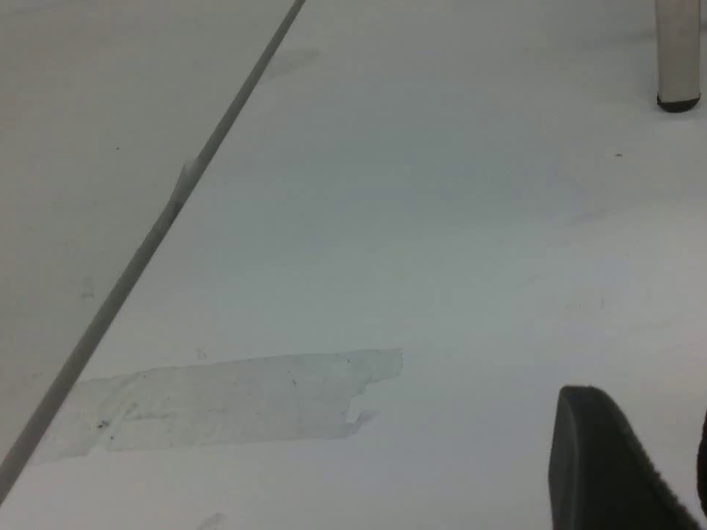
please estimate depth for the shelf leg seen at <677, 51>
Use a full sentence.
In camera coordinates, the shelf leg seen at <677, 51> has a depth of 34.0 cm.
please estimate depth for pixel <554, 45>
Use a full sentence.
In camera coordinates, pixel <554, 45> has a depth of 45.9 cm.
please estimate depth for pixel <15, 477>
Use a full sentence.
In camera coordinates, pixel <15, 477> has a depth of 33.0 cm.
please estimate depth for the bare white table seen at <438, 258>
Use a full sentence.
In camera coordinates, the bare white table seen at <438, 258> has a depth of 34.5 cm.
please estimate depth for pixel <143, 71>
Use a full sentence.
In camera coordinates, pixel <143, 71> has a depth of 65.0 cm.
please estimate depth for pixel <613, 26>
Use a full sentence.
In camera coordinates, pixel <613, 26> has a depth of 45.4 cm.
